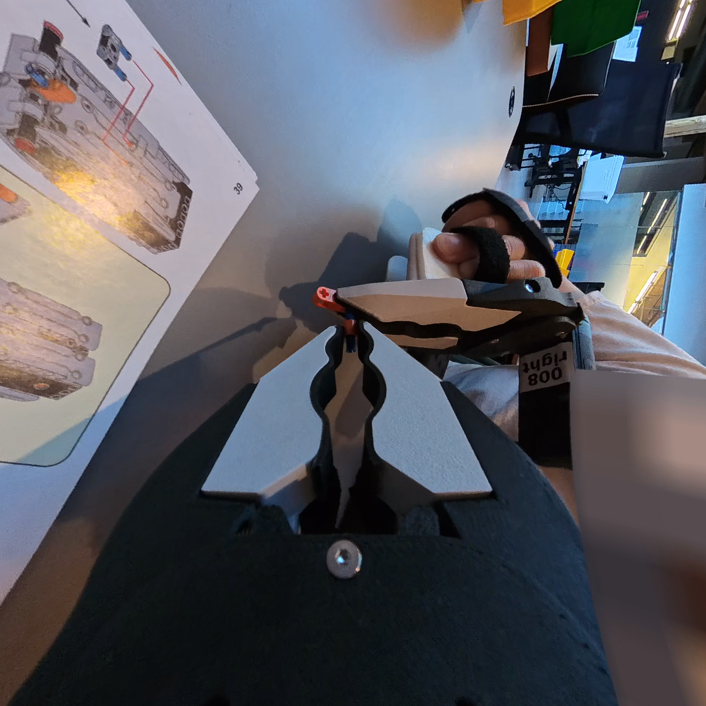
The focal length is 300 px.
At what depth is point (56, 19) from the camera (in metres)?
0.073

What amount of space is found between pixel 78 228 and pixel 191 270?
0.034 metres

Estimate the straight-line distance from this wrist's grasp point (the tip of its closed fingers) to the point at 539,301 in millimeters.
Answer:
98

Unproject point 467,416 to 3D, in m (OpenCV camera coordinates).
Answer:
(0.032, 0.018, 0.083)

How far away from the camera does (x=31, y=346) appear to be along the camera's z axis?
80mm

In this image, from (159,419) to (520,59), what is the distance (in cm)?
63.5

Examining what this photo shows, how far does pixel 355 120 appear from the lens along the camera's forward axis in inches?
6.72

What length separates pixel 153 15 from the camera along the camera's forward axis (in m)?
0.089

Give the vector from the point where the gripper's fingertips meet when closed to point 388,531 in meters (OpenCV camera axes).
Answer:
(0.036, 0.193, 0.144)

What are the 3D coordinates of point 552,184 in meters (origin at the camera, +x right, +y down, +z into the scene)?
(2.874, -2.434, 4.267)

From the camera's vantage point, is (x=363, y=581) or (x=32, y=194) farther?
(x=32, y=194)

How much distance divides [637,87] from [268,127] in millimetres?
1469

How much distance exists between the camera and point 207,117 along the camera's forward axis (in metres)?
0.106

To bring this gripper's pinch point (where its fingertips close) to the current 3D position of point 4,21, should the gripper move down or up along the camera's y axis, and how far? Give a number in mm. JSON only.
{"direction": "up", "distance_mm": 61}

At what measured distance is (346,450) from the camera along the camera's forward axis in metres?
0.248

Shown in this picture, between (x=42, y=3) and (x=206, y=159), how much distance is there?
0.045 meters

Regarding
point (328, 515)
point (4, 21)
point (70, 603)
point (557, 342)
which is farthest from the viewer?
point (328, 515)

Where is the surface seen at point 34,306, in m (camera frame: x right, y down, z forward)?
(-0.085, -0.013, 0.079)

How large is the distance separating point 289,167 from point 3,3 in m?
0.089

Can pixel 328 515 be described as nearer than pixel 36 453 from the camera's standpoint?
No

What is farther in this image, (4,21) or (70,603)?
(70,603)

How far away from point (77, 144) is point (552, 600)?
0.479ft

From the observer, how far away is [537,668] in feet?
0.129

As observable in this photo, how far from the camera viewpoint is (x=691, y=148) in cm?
494.6

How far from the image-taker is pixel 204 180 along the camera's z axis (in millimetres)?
110

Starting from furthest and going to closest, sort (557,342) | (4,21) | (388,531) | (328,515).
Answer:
(388,531), (328,515), (557,342), (4,21)

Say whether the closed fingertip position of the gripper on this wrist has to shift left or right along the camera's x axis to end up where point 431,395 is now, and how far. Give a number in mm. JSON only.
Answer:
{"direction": "right", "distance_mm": 25}
